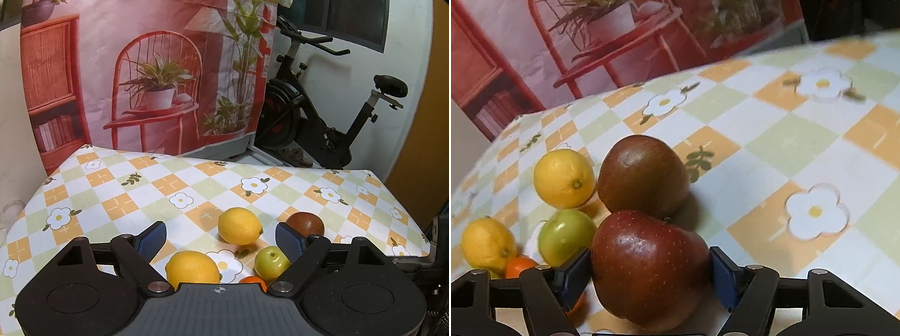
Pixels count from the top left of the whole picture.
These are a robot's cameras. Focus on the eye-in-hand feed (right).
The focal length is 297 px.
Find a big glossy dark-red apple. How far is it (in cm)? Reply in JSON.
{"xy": [649, 267], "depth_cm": 11.0}
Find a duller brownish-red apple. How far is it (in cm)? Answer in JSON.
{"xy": [644, 177], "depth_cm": 17.0}
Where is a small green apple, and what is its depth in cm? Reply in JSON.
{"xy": [566, 236], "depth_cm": 19.4}
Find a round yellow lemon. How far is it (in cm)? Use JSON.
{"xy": [564, 179], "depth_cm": 24.1}
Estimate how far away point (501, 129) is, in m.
0.84
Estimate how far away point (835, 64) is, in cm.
23.7
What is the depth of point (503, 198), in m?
0.38
